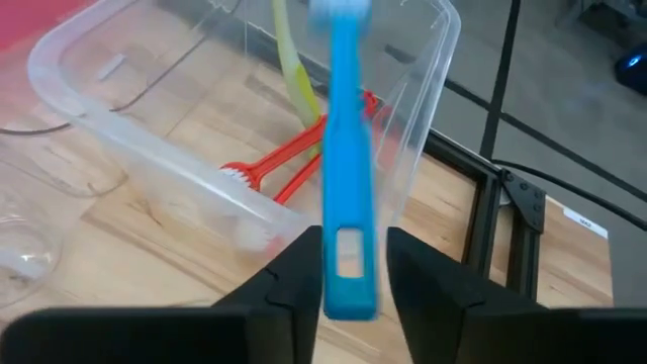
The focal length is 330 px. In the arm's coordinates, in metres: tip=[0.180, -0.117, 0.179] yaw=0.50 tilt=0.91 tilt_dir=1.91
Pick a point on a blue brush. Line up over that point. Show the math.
Blue brush: pixel (346, 152)
Going straight down, the gripper lands at: (355, 238)
Gap right in the picture ≈ -0.005 m
Gap up in the picture ≈ 0.027 m
Picture right, in the arm's axes = (cos(yaw), sin(yaw)) = (cos(0.50), sin(0.50)) = (0.878, 0.479)
Picture up, in the arm's axes = (-sin(yaw), cos(yaw)) = (-0.479, 0.878)
Move = gap right · picture right + gap up · picture up = -0.005 · (0.878, 0.479) + 0.027 · (-0.479, 0.878) = (-0.017, 0.021) m
Target = tip + move = (0.180, -0.117) + (-0.017, 0.021) = (0.163, -0.096) m
Length of the move = √((-0.017)² + 0.021²) = 0.027 m
Already lined up (within 0.02 m)? 0.027 ≥ 0.02, so no
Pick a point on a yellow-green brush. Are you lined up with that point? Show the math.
Yellow-green brush: pixel (293, 76)
Going straight down, the gripper lands at: (355, 238)
Gap right in the picture ≈ -0.017 m
Gap up in the picture ≈ 0.185 m
Picture right, in the arm's axes = (cos(yaw), sin(yaw)) = (cos(0.50), sin(0.50)) = (0.878, 0.479)
Picture up, in the arm's axes = (-sin(yaw), cos(yaw)) = (-0.479, 0.878)
Move = gap right · picture right + gap up · picture up = -0.017 · (0.878, 0.479) + 0.185 · (-0.479, 0.878) = (-0.104, 0.154) m
Target = tip + move = (0.180, -0.117) + (-0.104, 0.154) = (0.076, 0.037) m
Length of the move = √((-0.104)² + 0.154²) = 0.186 m
Lined up (within 0.02 m)? 0.186 ≥ 0.02, so no
